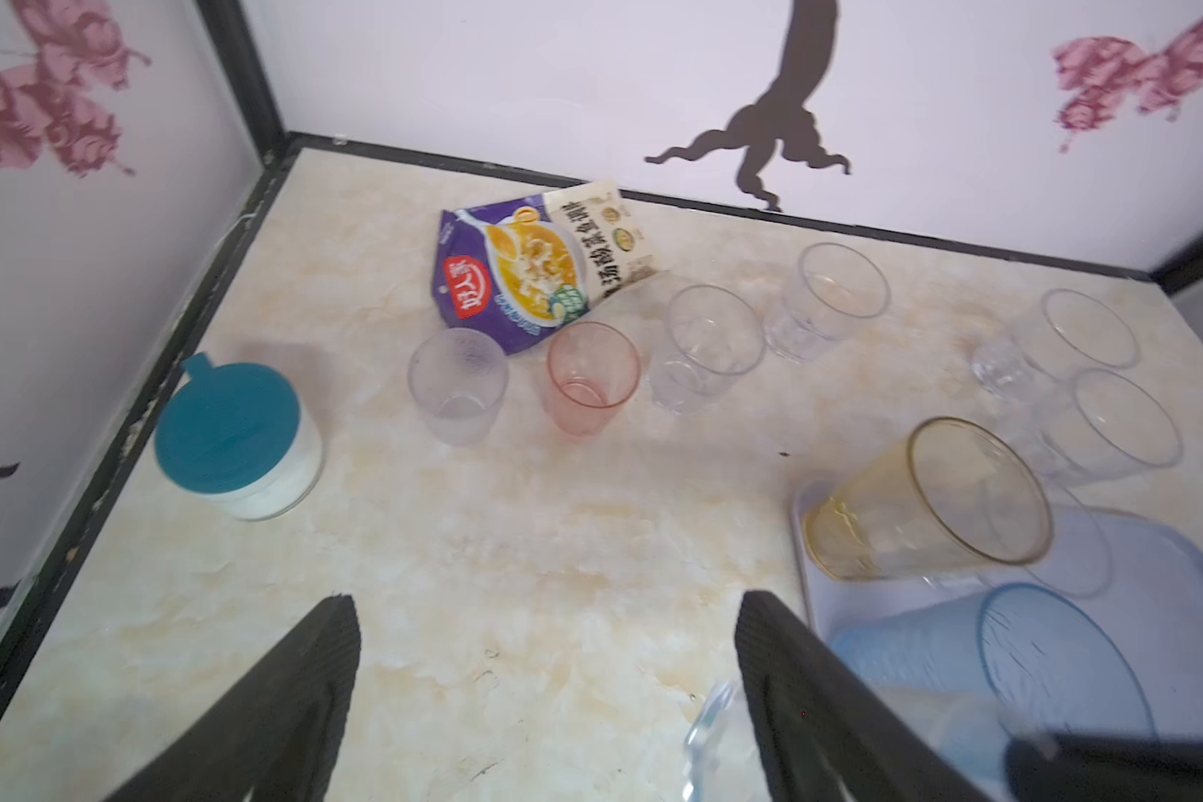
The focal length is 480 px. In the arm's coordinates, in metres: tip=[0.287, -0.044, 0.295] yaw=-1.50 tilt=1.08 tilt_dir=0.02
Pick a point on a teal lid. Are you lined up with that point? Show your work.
Teal lid: at (229, 421)
Going straight down, the gripper lands at: (499, 685)
Offset right in the picture ≈ -0.183 m
Offset up in the picture ≈ 0.132 m
Picture right, in the arm's axes = (cos(yaw), sin(yaw)) = (cos(-1.50), sin(-1.50)) = (0.071, -0.997)
Picture up, in the arm's axes = (-sin(yaw), cos(yaw)) = (0.997, 0.071)
Move = offset right × picture right + offset up × picture up = -0.183 × (0.071, -0.997) + 0.132 × (0.997, 0.071) = (0.119, 0.192) m
Goal = tip + move = (0.287, -0.044) + (0.119, 0.192) = (0.406, 0.148) m
Distance to move = √(0.119² + 0.192²) = 0.226 m
Lined up (within 0.02 m)? 0.226 ≥ 0.02, so no
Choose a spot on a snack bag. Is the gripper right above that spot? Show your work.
Snack bag: at (532, 258)
Going straight down, the gripper lands at: (499, 685)
Offset right in the picture ≈ 0.019 m
Offset up in the picture ≈ 0.349 m
Picture right, in the arm's axes = (cos(yaw), sin(yaw)) = (cos(-1.50), sin(-1.50)) = (0.071, -0.997)
Picture up, in the arm's axes = (-sin(yaw), cos(yaw)) = (0.997, 0.071)
Move = offset right × picture right + offset up × picture up = 0.019 × (0.071, -0.997) + 0.349 × (0.997, 0.071) = (0.349, 0.006) m
Goal = tip + move = (0.287, -0.044) + (0.349, 0.006) = (0.636, -0.038) m
Distance to move = √(0.349² + 0.006²) = 0.349 m
Lined up (within 0.02 m)? 0.349 ≥ 0.02, so no
